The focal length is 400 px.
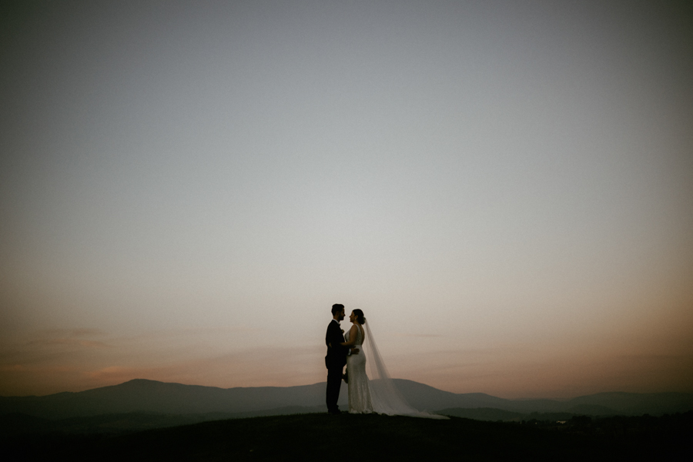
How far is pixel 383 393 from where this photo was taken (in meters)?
16.7

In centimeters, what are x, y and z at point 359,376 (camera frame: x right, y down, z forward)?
(52, 599, 1655)

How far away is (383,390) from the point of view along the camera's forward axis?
1681cm

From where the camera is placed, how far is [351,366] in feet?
54.4

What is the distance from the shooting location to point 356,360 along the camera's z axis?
1661 centimetres

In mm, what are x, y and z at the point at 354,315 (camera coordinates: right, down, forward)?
(337, 3513, 16797)

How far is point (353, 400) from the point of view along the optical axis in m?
16.4

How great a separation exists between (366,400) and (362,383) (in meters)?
0.68

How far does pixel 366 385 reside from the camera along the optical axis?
1650cm

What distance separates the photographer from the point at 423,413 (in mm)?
16422

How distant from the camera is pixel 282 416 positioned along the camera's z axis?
17.3 meters

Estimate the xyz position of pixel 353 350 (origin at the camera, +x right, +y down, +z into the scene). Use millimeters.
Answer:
(269, 4919, 16562)

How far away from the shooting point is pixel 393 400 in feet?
54.5

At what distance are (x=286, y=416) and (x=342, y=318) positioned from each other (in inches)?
192
